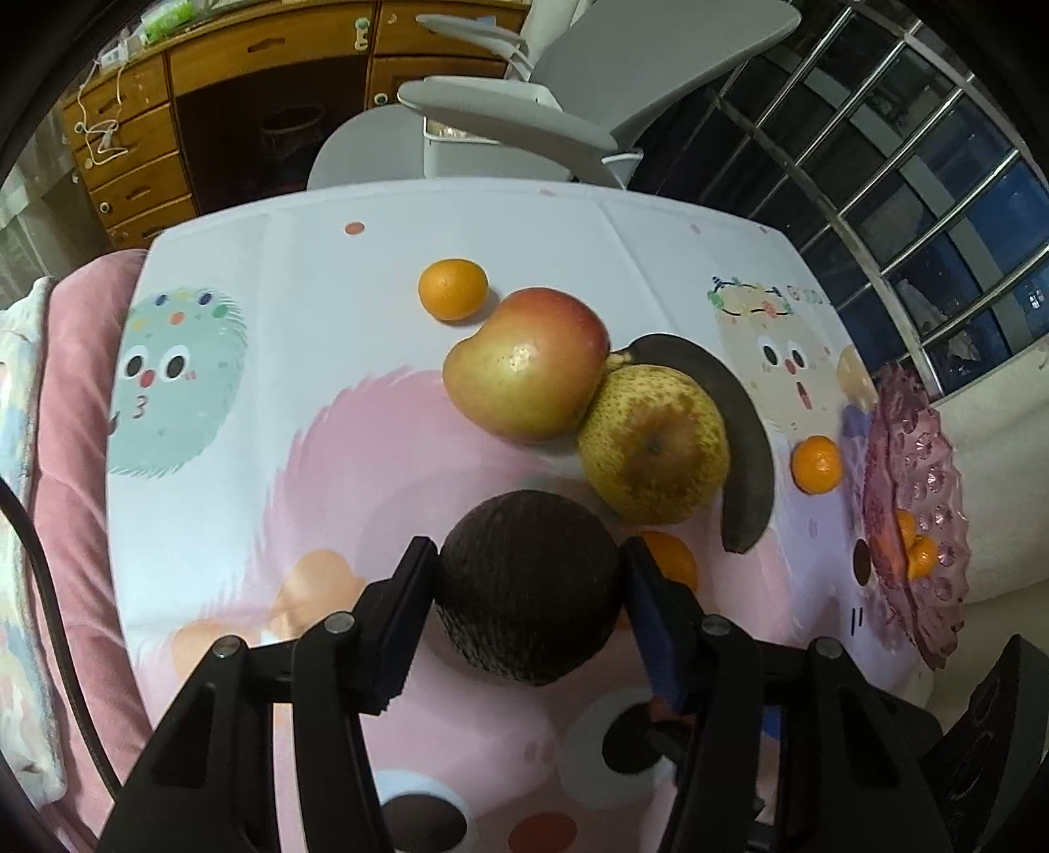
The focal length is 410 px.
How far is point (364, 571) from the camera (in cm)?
15.2
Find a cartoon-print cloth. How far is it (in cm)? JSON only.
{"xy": [261, 407], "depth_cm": 16.0}
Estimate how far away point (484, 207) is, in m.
0.243
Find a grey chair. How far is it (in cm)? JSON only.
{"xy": [524, 124], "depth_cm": 29.3}
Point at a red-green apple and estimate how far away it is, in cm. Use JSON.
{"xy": [528, 365], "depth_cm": 14.0}
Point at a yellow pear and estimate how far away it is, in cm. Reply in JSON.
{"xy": [655, 447], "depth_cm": 15.2}
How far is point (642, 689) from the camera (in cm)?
16.4
